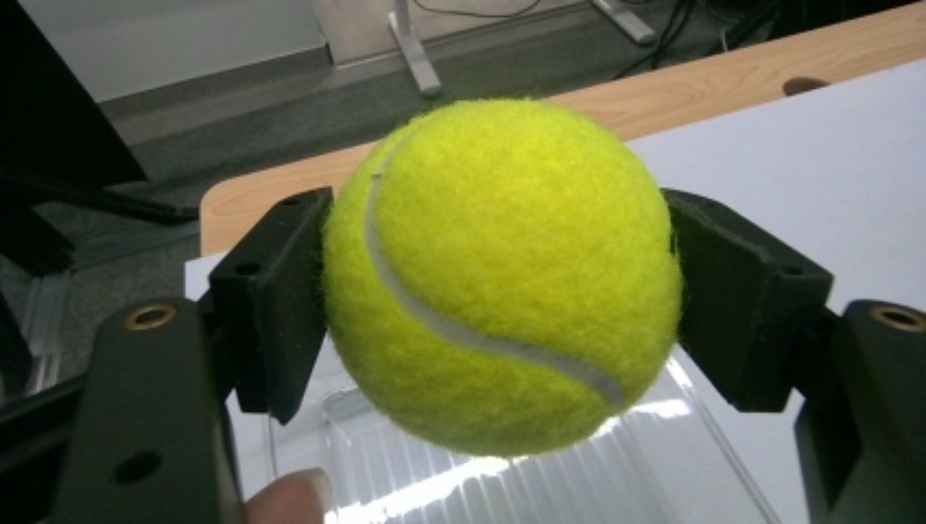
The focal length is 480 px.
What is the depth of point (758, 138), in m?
0.37
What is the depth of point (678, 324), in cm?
9.4
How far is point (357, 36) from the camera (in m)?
1.76
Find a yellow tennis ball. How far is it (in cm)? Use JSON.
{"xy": [503, 271], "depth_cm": 7.7}
